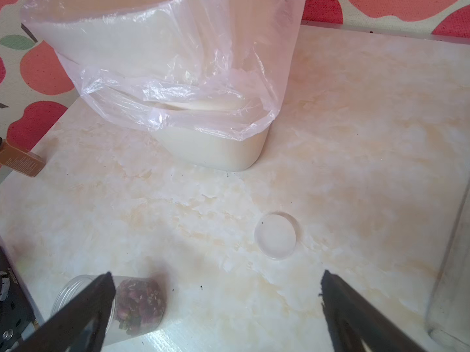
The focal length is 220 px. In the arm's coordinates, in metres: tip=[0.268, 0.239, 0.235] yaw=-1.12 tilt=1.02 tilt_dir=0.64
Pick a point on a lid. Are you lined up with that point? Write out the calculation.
Lid: at (277, 236)
Going straight down, the gripper lands at: (267, 297)
Offset right in the picture ≈ 0.021 m
Offset up in the picture ≈ 0.070 m
Picture right, in the arm's axes = (cos(yaw), sin(yaw)) = (cos(-1.12), sin(-1.12)) = (0.436, -0.900)
Picture up, in the arm's axes = (-sin(yaw), cos(yaw)) = (0.900, 0.436)
Move = offset right × picture right + offset up × picture up = 0.021 × (0.436, -0.900) + 0.070 × (0.900, 0.436) = (0.072, 0.012) m
Goal = tip + move = (0.268, 0.239) + (0.072, 0.012) = (0.340, 0.251) m
Distance to move = √(0.072² + 0.012²) = 0.073 m
Lined up (within 0.02 m)? 0.073 ≥ 0.02, so no
